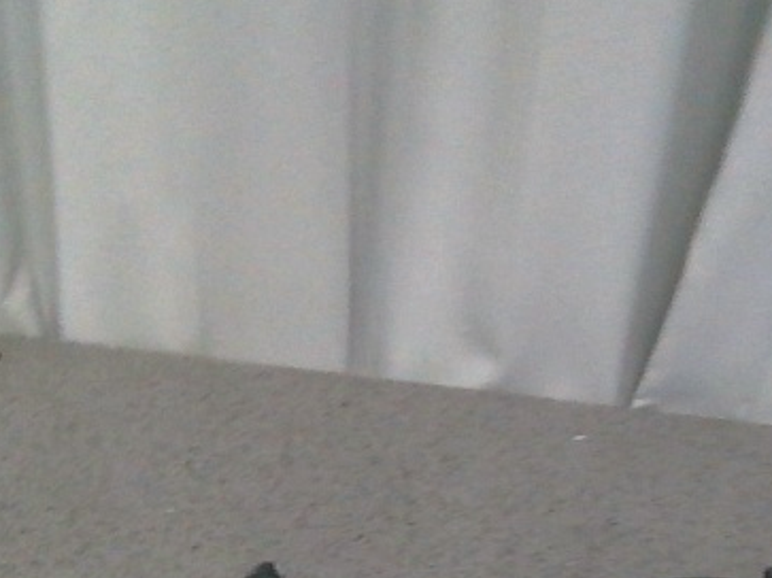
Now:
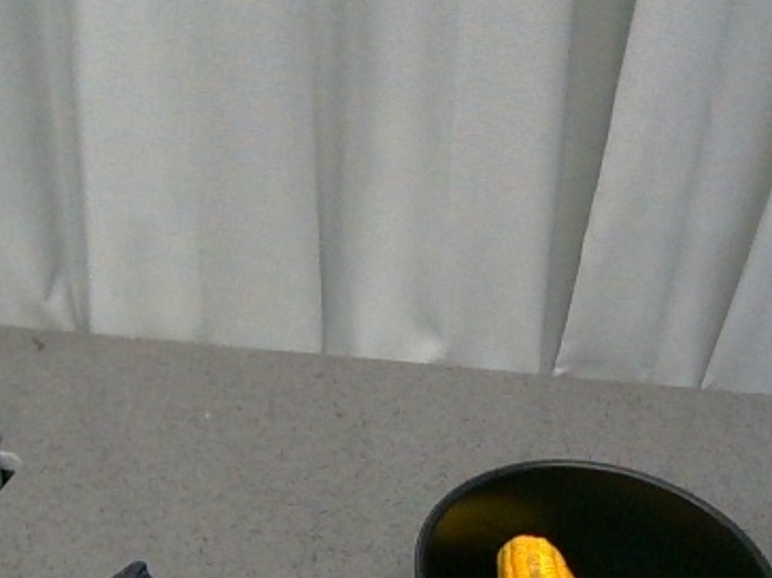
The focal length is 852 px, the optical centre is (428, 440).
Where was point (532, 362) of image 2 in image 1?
[607, 391]
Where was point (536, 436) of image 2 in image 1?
[622, 495]
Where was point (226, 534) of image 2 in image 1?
out of view
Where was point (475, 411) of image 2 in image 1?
[542, 458]
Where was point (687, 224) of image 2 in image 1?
out of view
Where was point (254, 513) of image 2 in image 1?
out of view
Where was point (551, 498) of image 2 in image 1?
out of view
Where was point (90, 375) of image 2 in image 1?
[58, 399]
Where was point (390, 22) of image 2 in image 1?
out of view
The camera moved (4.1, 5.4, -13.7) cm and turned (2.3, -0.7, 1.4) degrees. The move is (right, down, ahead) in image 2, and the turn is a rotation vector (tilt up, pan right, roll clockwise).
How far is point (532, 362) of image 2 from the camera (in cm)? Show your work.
Same point in image 1: (607, 391)
Lens distortion: small
Corrected for the turn = (607, 391) rotated by (-2.3, 0.7, -1.4) degrees = (617, 421)
Parallax in x = 617 - 532 = 85 px
Pixels from centre = 617 - 428 = 189 px
Depth = (focal length × move right - pixels from centre × move ahead) / parallax = (852 × 4.1 - 189 × (-13.7)) / 85 = (3493.2 - (-2589.3)) / 85 = 6082.5 / 85 = 71.6 cm
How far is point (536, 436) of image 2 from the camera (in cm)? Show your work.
Same point in image 1: (622, 495)
Lens distortion: small
Corrected for the turn = (622, 495) rotated by (-2.3, 0.7, -1.4) degrees = (635, 525)
Parallax in x = 635 - 536 = 99 px
Pixels from centre = 635 - 428 = 207 px
Depth = (focal length × move right - pixels from centre × move ahead) / parallax = (852 × 4.1 - 207 × (-13.7)) / 99 = (3493.2 - (-2835.9)) / 99 = 6329.1 / 99 = 63.9 cm
